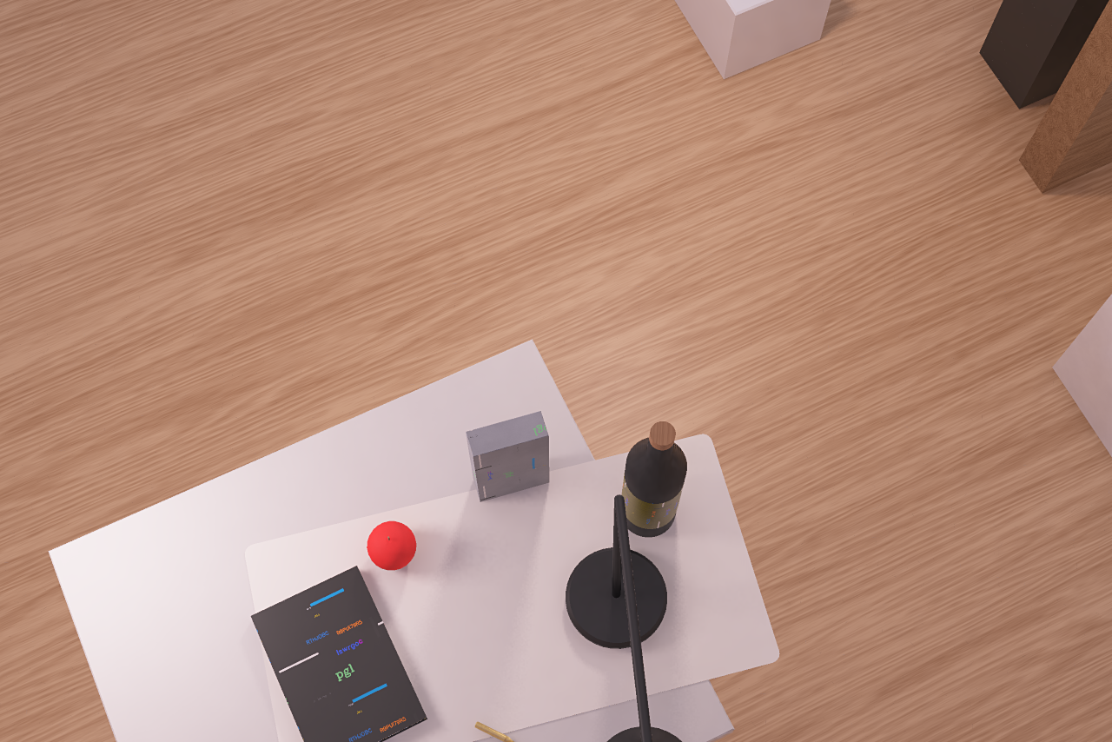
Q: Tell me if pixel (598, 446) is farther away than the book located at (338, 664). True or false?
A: True.
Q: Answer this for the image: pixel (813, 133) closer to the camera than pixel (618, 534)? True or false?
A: False.
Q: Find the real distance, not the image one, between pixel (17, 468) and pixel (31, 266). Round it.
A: 0.4 m.
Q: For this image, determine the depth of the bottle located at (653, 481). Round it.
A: 1.8 m.
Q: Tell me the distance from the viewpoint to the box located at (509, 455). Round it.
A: 1.8 m.
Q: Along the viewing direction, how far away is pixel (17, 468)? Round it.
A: 2.8 m.
